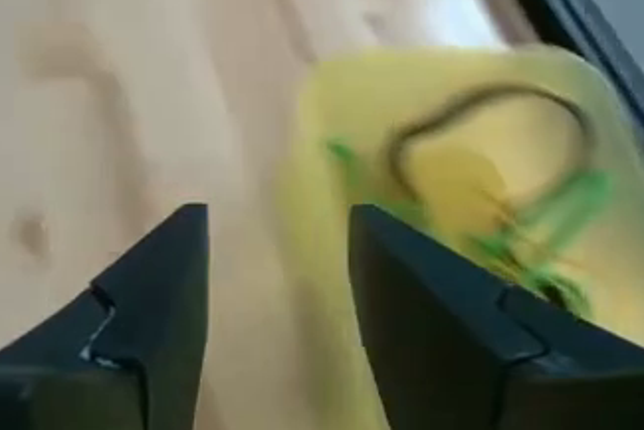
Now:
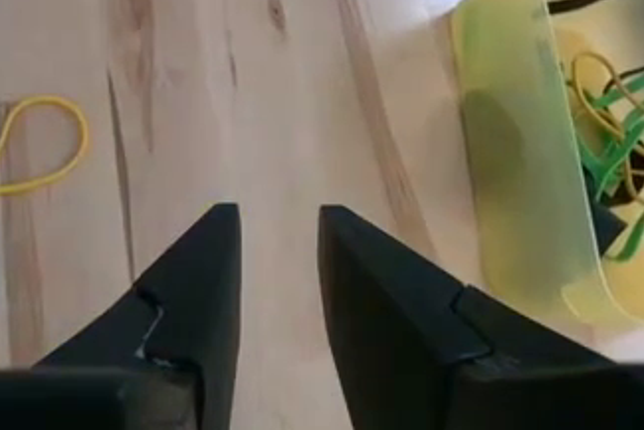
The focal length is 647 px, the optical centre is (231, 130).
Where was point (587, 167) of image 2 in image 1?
hidden
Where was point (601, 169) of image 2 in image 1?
hidden
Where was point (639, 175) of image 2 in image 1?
hidden
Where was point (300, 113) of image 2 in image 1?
hidden
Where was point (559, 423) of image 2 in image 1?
on the gripper
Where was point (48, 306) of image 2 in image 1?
out of view
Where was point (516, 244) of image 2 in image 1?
out of view
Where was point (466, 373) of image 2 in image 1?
on the gripper
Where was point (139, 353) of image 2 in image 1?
on the gripper
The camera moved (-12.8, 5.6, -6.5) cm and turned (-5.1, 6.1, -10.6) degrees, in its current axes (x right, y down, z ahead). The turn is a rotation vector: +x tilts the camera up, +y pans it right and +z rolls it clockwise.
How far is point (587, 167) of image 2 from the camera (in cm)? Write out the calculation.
Same point in image 1: hidden, so can't triangulate
Depth ≈ 32.0 cm
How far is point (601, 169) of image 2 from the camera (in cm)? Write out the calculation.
Same point in image 1: hidden, so can't triangulate
Depth ≈ 31.7 cm
